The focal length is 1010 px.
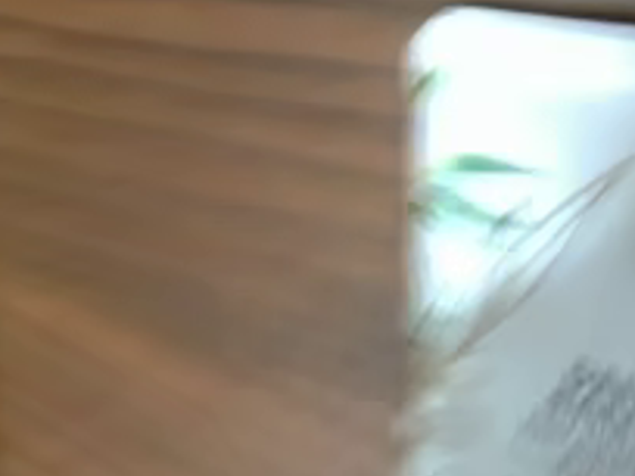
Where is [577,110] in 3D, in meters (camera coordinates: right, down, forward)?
(0.032, -0.016, 0.130)

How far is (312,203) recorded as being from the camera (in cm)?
15.0

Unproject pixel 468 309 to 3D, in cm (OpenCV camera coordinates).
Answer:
(2.1, 1.0, 14.5)

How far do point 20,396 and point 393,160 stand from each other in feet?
0.31

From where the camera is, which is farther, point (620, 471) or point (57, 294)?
point (57, 294)

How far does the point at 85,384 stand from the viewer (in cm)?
18.4

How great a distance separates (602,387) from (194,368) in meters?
0.07

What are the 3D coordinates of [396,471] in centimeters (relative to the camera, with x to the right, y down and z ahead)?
(1.2, 3.7, 16.0)

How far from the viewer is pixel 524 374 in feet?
0.48

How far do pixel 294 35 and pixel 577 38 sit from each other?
0.125ft

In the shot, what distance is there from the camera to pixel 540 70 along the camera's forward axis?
130 mm

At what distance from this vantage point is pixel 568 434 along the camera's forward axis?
0.478ft

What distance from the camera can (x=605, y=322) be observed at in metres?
0.14

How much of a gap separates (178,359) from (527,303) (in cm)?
6.1

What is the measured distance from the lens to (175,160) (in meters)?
0.16

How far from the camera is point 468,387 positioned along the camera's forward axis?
15.0cm

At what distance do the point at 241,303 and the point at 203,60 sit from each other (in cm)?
3.9

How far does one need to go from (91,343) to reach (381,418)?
0.183ft

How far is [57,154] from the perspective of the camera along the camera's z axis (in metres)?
0.17
